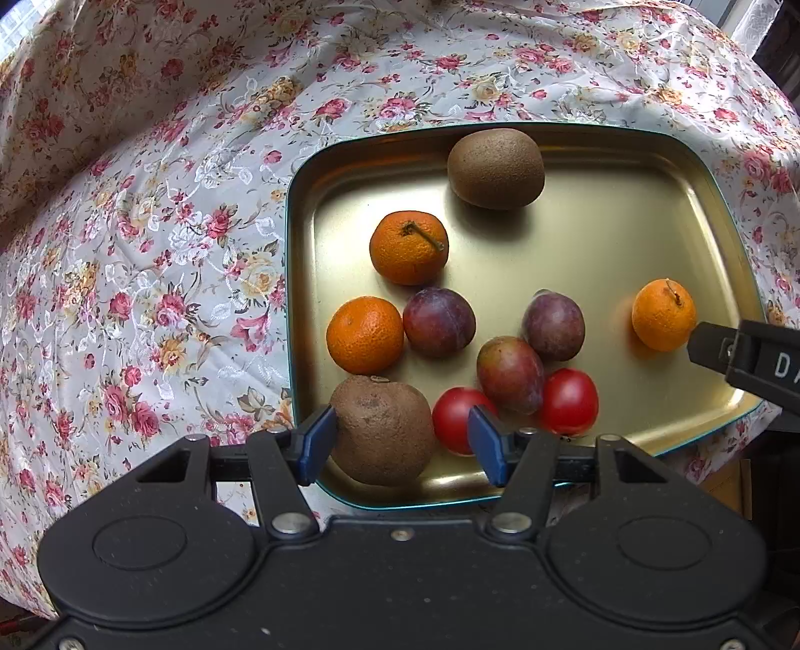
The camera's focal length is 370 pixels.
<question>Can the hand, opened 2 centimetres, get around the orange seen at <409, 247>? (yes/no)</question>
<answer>No</answer>
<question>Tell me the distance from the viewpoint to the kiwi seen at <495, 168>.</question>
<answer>18.9 centimetres</answer>
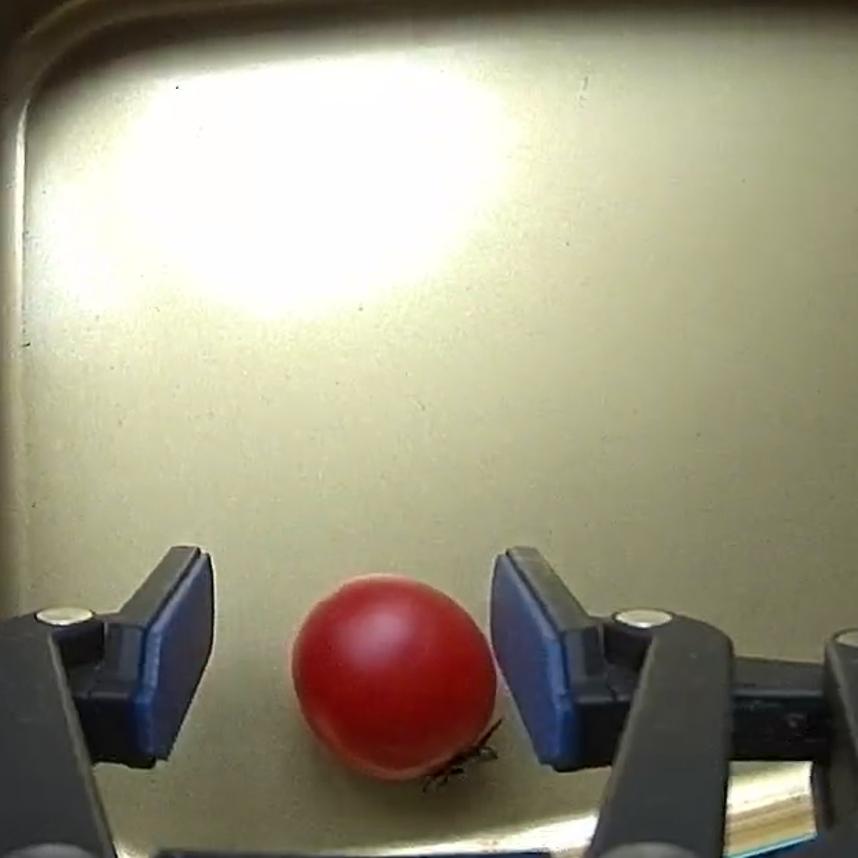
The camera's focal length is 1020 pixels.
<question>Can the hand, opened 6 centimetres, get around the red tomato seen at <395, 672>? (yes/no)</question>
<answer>Yes</answer>
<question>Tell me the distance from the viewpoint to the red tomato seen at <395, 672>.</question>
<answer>15.8 centimetres</answer>
